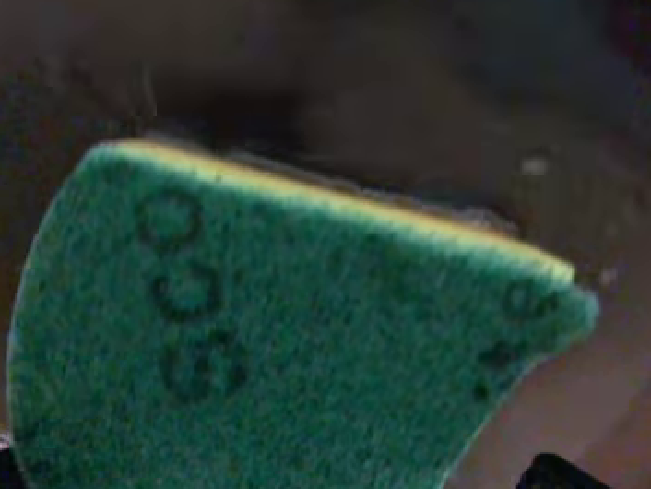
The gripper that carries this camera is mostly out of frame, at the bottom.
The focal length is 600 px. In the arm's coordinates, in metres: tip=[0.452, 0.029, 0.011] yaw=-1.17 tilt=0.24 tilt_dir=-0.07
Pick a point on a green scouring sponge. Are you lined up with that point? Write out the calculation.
Green scouring sponge: pixel (281, 333)
Going straight down, the gripper lands at: (273, 484)
Error right in the image ≈ -0.001 m
Error up in the image ≈ 0.031 m
Image right, in the arm's axes = (cos(yaw), sin(yaw)) = (cos(-1.17), sin(-1.17)) = (0.390, -0.921)
Image up, in the arm's axes = (-sin(yaw), cos(yaw)) = (0.921, 0.390)
Move = error right * image right + error up * image up = -0.001 * (0.390, -0.921) + 0.031 * (0.921, 0.390) = (0.028, 0.013) m
New position = tip + move = (0.452, 0.029) + (0.028, 0.013) = (0.480, 0.042) m
Distance to move = sqrt(0.028^2 + 0.013^2) = 0.031 m
Lined up (within 0.02 m)? 0.031 >= 0.02, so no
